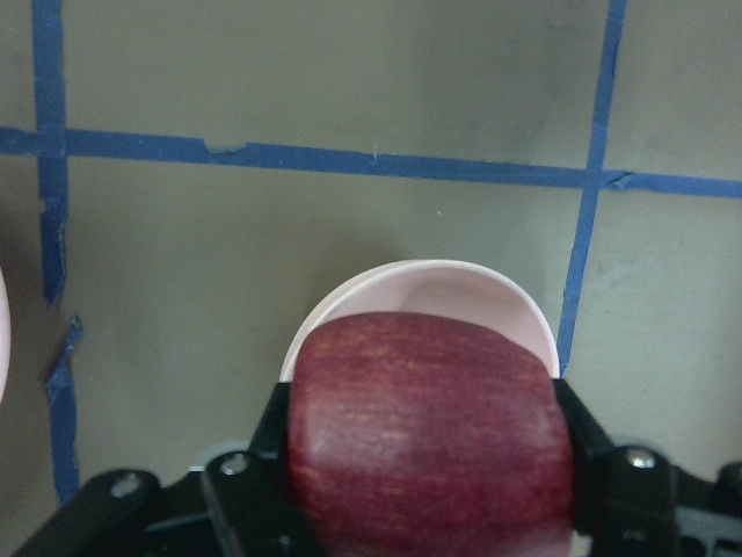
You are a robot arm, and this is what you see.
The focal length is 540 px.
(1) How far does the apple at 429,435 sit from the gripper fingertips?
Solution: 4.3cm
